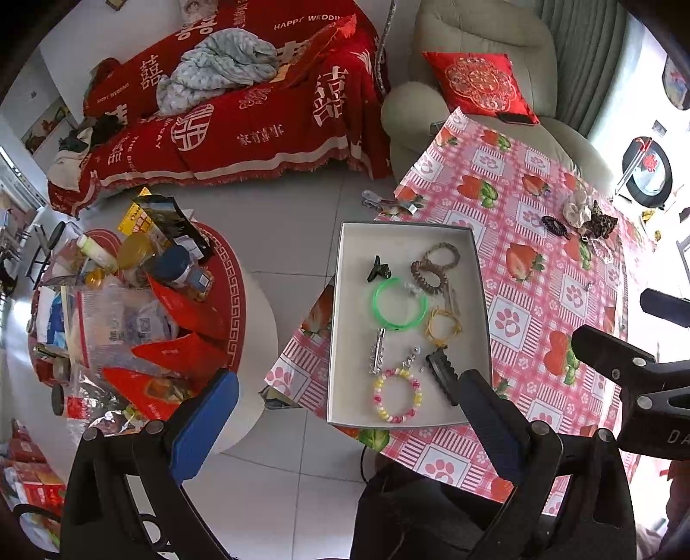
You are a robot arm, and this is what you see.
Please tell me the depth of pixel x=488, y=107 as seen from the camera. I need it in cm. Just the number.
74.4
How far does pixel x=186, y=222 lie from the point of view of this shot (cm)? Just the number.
53.1
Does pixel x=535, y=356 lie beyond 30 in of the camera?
No
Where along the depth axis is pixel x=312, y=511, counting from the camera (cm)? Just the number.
69.2
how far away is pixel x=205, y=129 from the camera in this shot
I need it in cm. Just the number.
93.0
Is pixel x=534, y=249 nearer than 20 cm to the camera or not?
No
